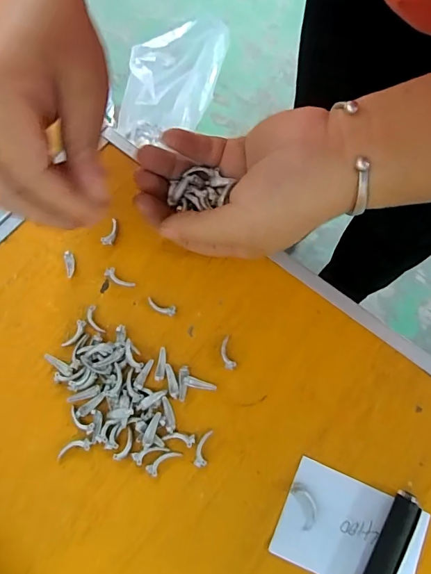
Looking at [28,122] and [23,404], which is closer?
[28,122]

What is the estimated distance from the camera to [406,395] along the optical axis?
23.7 centimetres

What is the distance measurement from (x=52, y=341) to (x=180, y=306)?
8.4 cm

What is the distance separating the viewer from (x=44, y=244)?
27.6 cm

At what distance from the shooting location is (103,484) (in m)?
0.230

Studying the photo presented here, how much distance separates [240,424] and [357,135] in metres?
0.169

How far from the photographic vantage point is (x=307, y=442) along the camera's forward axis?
0.767ft

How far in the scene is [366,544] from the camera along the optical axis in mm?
214

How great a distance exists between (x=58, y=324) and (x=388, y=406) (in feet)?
0.686

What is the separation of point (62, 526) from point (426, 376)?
225 millimetres

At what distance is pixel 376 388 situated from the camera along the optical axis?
0.239 m

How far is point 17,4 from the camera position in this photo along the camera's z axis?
0.183 meters

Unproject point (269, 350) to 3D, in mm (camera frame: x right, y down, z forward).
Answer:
(33, 39, 249)

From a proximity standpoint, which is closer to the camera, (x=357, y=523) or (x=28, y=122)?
(x=28, y=122)

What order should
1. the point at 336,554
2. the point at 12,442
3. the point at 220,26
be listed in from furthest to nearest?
1. the point at 220,26
2. the point at 12,442
3. the point at 336,554

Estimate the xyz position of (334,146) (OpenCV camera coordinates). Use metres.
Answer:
(0.057, -0.067, 0.194)

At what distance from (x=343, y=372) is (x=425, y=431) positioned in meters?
0.055

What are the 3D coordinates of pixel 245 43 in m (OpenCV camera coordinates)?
(0.089, -0.714, 1.182)

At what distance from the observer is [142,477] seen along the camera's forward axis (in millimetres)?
231

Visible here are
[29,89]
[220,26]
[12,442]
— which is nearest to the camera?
[29,89]

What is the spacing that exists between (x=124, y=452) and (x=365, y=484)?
13.7 centimetres

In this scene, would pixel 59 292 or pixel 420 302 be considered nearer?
pixel 59 292

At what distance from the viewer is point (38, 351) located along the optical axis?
0.834ft
